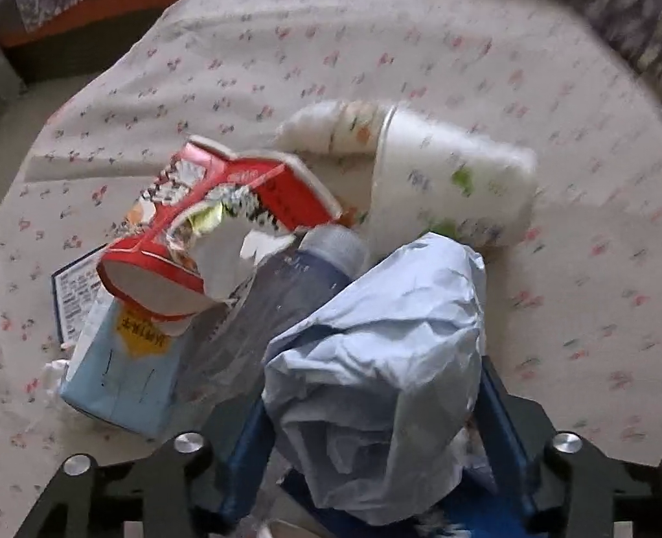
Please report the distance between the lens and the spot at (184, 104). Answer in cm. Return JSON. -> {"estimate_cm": 30.5}
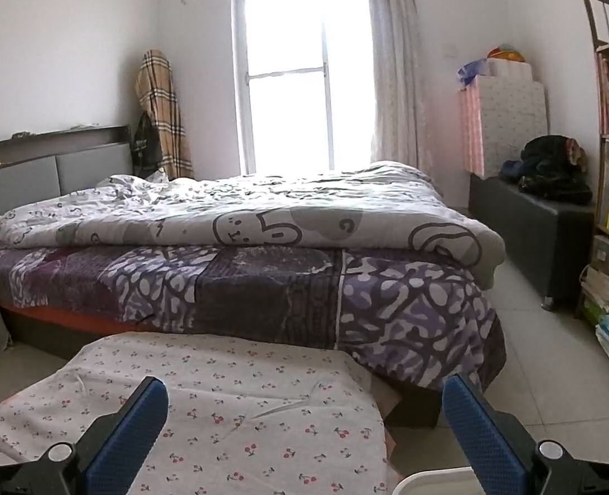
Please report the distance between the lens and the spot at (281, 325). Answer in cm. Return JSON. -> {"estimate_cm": 57.3}
